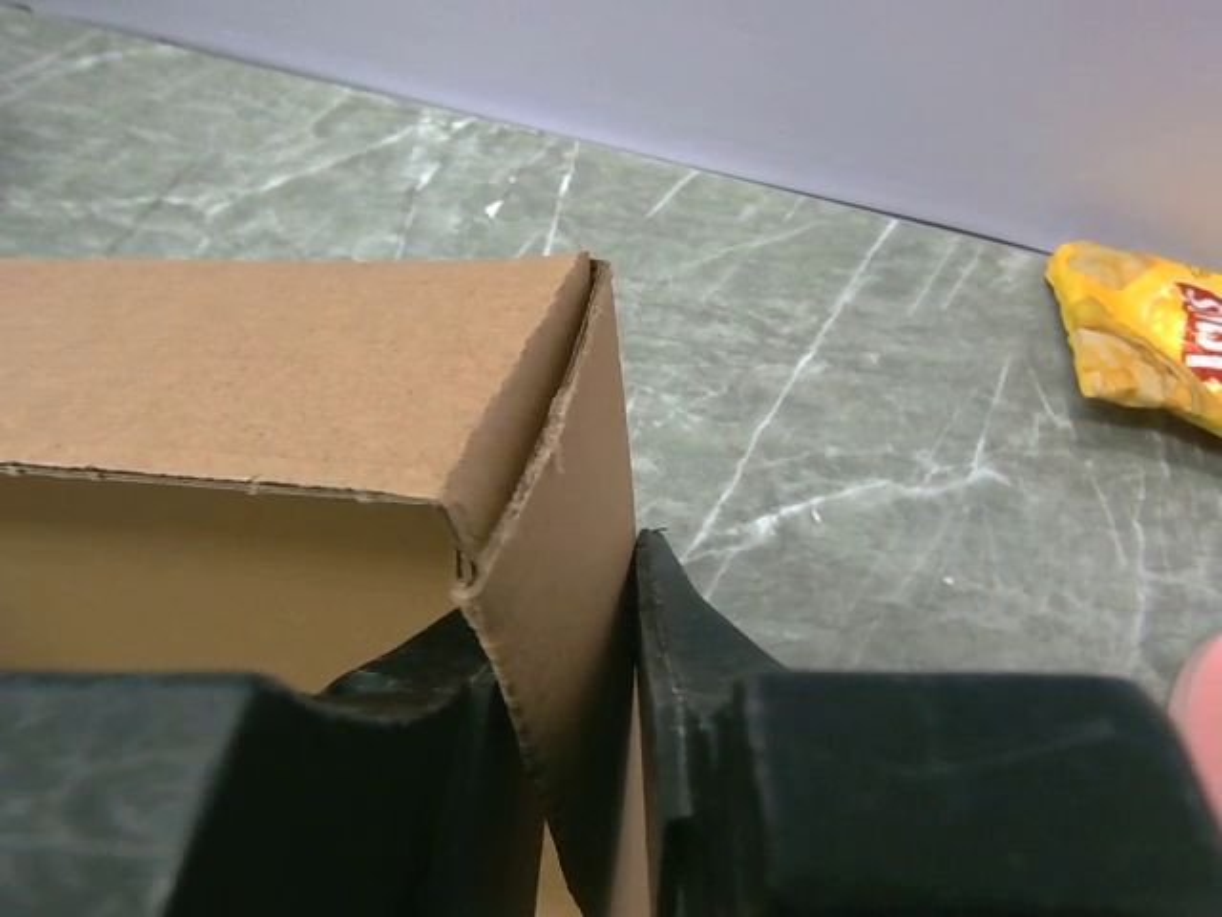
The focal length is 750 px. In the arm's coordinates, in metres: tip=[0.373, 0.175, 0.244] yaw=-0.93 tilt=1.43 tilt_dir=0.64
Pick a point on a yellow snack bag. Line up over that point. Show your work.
Yellow snack bag: at (1146, 344)
Spot straight below the gripper: (598, 547)
Offset right in the image: about 0.314 m
Offset up in the image: about 0.227 m
Image right, in the arm's axes = (cos(yaw), sin(yaw)) = (cos(-0.93), sin(-0.93)) = (0.598, -0.802)
Image up, in the arm's axes = (-sin(yaw), cos(yaw)) = (0.802, 0.598)
Move = offset right * image right + offset up * image up = 0.314 * (0.598, -0.802) + 0.227 * (0.802, 0.598) = (0.370, -0.116) m
New position = tip + move = (0.373, 0.175) + (0.370, -0.116) = (0.743, 0.059) m
Length of the move = sqrt(0.370^2 + (-0.116)^2) = 0.388 m
Lined up already (within 0.02 m)? 0.388 >= 0.02, so no
